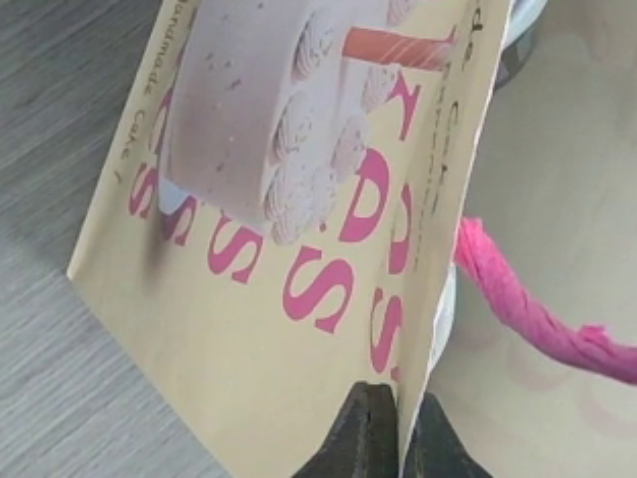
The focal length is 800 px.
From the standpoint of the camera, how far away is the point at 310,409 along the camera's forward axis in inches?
6.27

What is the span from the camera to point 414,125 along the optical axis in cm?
15.0

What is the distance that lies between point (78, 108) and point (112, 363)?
0.346 feet

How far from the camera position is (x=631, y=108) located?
266 millimetres

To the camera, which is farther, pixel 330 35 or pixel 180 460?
pixel 180 460

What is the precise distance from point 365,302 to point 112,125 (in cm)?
20.4

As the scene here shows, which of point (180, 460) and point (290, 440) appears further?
point (180, 460)

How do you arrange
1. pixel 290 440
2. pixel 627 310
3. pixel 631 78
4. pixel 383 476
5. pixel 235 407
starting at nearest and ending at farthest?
pixel 383 476 → pixel 290 440 → pixel 235 407 → pixel 627 310 → pixel 631 78

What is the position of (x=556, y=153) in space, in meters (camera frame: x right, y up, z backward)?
(0.087, 0.031, -0.287)

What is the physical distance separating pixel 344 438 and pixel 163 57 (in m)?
0.226

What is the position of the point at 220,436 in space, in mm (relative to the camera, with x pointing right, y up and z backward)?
(-22, -46, -185)

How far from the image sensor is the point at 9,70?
1.013 ft

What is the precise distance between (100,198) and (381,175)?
7.54 inches

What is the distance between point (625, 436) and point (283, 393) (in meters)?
0.123

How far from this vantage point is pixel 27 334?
1.084ft

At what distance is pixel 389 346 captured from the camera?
137 millimetres

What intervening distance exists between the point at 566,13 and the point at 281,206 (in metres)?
0.167

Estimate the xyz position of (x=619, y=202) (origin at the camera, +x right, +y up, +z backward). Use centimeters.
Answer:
(10.1, 1.2, -26.0)

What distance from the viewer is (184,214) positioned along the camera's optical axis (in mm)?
238

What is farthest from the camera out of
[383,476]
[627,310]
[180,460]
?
[180,460]

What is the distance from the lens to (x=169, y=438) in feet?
1.198

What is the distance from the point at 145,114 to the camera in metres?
0.305

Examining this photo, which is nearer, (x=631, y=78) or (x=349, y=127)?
(x=349, y=127)
